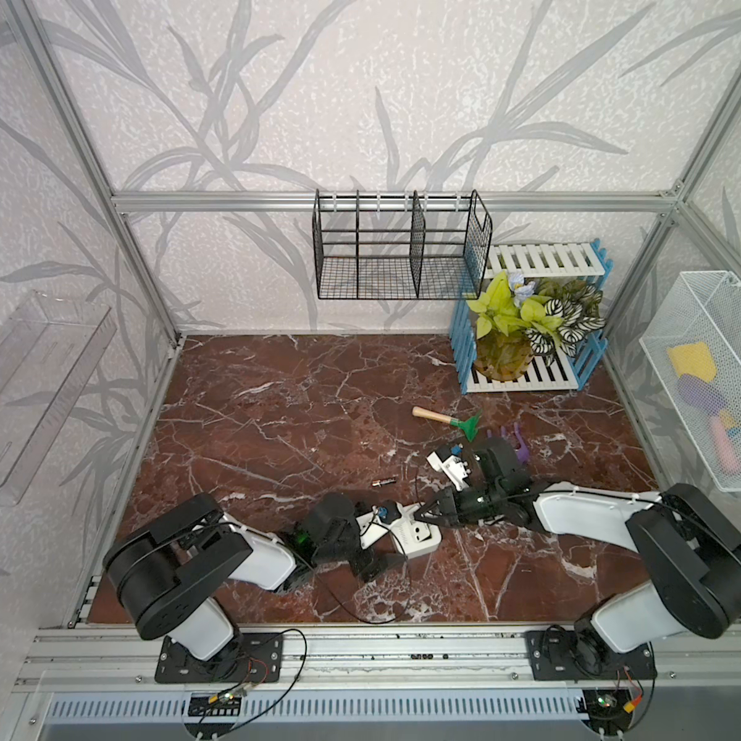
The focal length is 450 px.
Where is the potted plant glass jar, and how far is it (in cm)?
(523, 322), 91.7 cm
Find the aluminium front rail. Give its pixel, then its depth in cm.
(317, 657), 76.6 cm
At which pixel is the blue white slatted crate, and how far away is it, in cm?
(568, 368), 113.4 cm
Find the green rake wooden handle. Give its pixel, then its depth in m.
(468, 425), 1.045 m
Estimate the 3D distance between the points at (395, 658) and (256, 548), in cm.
38.5
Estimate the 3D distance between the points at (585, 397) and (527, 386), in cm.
14.1
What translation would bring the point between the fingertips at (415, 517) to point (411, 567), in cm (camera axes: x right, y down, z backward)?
-0.7, 9.3, 0.3
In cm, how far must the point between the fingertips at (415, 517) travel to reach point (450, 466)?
11.7
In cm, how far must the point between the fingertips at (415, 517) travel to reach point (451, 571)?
11.9
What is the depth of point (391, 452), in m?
1.004
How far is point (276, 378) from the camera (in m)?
1.140
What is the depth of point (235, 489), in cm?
94.9
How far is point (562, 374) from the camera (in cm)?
112.3
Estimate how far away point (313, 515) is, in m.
0.695
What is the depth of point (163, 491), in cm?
94.3
